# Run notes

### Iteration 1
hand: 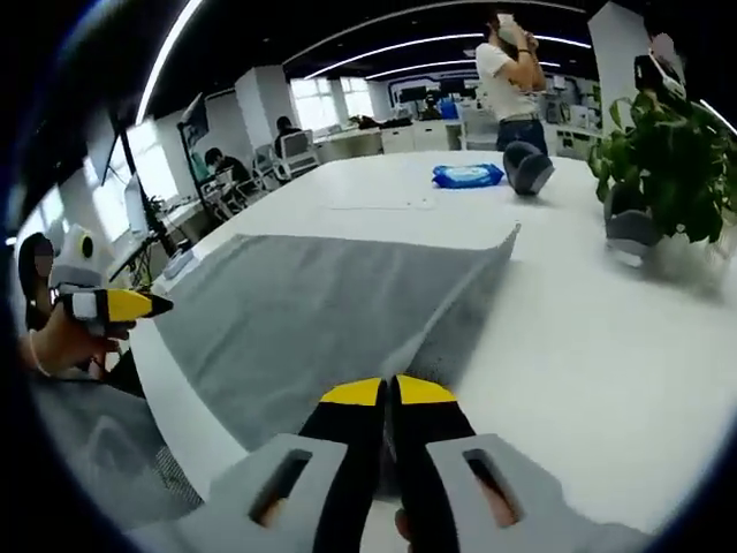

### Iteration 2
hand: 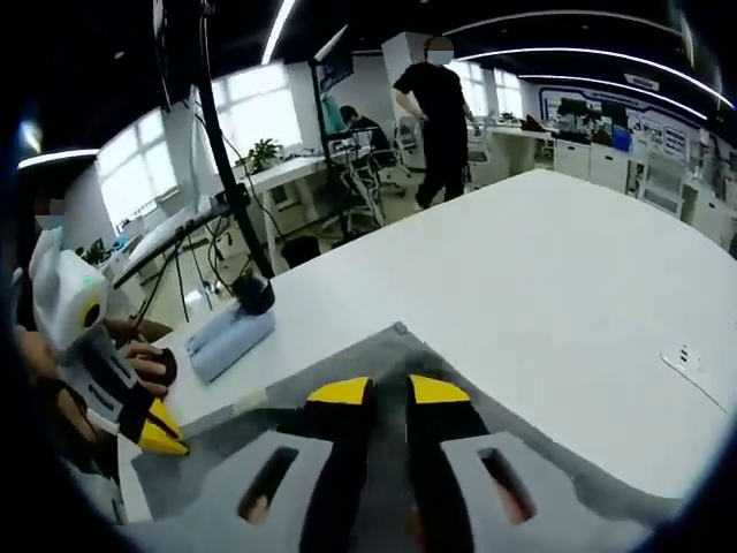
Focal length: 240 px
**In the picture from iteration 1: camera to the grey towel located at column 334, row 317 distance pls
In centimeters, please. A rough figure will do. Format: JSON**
{"value_cm": 27}


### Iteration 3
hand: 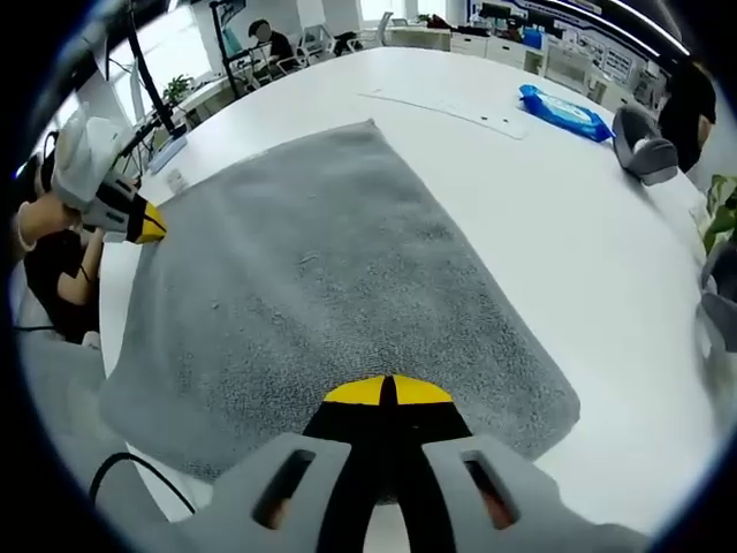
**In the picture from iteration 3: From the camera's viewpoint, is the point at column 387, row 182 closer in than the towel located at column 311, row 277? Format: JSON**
{"value": false}

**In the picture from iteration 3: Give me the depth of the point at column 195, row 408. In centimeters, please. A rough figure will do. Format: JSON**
{"value_cm": 11}

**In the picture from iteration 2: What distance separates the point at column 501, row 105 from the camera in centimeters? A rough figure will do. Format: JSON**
{"value_cm": 442}

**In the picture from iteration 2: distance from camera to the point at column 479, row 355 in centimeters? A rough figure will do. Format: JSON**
{"value_cm": 18}

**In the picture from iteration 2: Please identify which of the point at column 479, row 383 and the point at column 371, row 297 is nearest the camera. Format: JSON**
{"value": "point at column 479, row 383"}

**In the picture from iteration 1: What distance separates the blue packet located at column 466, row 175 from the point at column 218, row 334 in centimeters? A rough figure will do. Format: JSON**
{"value_cm": 60}

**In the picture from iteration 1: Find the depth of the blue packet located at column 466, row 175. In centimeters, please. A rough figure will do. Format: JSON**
{"value_cm": 54}

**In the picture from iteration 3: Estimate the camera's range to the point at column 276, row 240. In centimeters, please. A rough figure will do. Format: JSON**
{"value_cm": 17}

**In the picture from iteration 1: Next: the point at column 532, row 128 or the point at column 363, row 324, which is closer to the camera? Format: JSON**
{"value": "point at column 363, row 324"}

